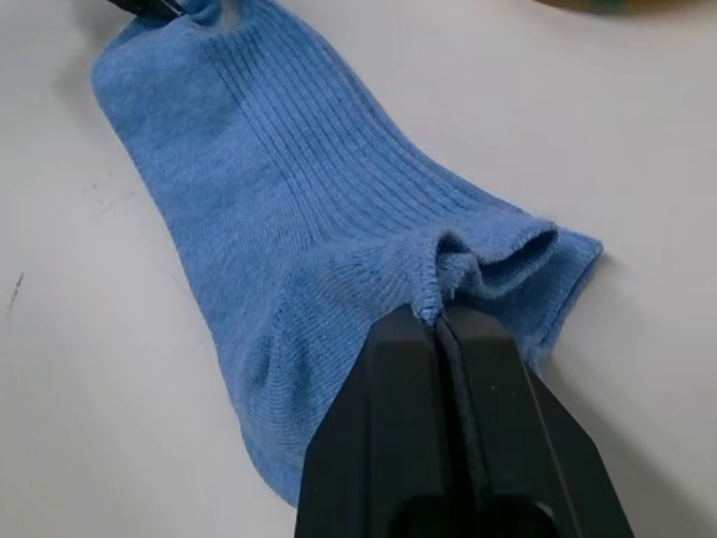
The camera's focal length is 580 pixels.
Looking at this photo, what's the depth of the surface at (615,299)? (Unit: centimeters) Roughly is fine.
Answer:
around 13 cm
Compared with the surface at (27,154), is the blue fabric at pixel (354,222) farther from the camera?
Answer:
nope
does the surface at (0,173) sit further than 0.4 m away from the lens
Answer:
nope
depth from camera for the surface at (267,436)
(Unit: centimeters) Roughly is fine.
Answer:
around 14 cm
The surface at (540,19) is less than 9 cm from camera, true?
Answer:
nope
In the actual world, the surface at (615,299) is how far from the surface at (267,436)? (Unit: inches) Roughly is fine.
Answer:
around 3 in
